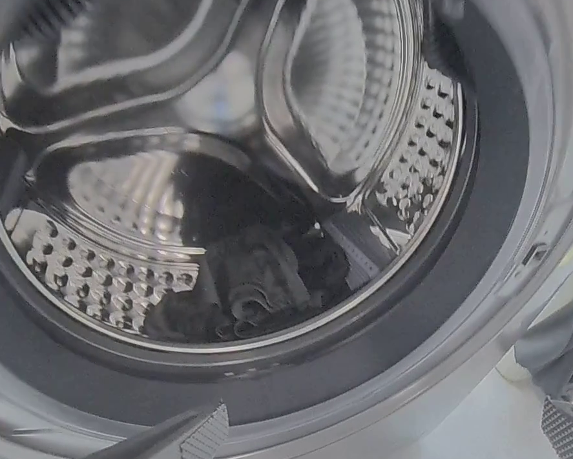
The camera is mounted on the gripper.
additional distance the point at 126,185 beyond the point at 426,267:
14.9cm
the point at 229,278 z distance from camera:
35.1cm
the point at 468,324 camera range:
24.0cm
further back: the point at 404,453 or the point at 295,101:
The point at 404,453
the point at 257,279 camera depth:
34.8cm
